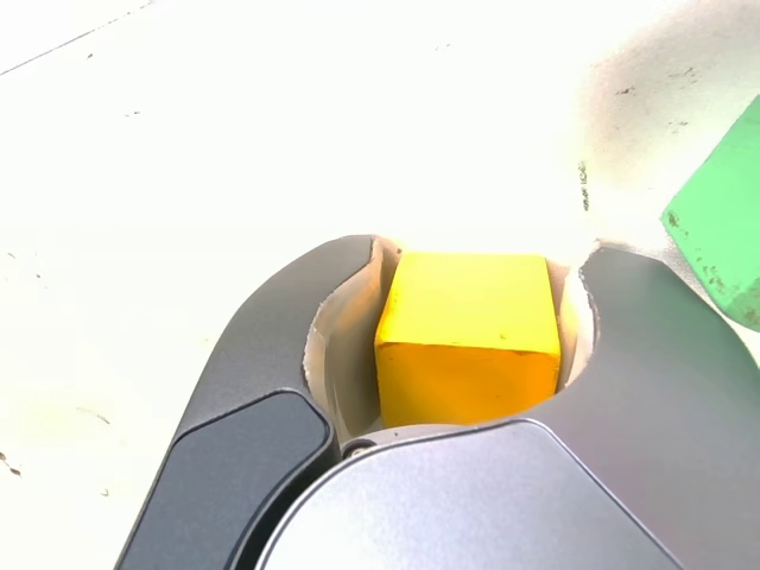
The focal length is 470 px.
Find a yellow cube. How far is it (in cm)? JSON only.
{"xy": [469, 322], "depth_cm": 10.5}
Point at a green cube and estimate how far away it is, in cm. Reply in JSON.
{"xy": [722, 227], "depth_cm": 9.2}
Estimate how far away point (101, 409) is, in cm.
21.7
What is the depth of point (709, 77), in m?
0.097
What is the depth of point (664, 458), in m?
0.055
